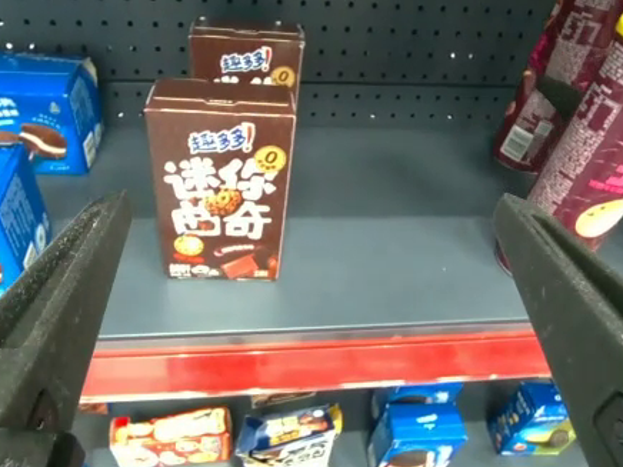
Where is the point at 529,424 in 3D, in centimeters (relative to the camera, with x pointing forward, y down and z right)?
(69.1, 27.5, 31.2)

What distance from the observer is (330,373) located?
356 mm

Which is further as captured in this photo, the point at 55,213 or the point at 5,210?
the point at 55,213

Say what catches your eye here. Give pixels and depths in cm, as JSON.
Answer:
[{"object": "brown cookie boxes", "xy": [226, 186], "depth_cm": 30.9}]

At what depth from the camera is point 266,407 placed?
0.594m

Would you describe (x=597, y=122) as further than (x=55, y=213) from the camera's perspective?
No

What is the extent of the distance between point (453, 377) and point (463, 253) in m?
0.113

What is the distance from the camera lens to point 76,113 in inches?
16.09

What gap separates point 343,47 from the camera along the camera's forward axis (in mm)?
506

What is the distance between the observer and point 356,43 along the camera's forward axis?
1.656 feet

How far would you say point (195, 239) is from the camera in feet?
1.108

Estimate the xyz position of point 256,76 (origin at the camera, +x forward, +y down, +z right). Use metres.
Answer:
(0.380, -0.129, -0.045)

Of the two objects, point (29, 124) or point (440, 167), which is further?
point (440, 167)

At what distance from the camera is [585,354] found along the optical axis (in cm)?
9.6

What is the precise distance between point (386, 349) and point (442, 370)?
0.053 meters

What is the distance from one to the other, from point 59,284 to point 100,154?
1.403 feet

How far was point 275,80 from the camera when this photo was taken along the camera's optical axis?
386 mm

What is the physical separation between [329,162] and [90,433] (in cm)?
51.5
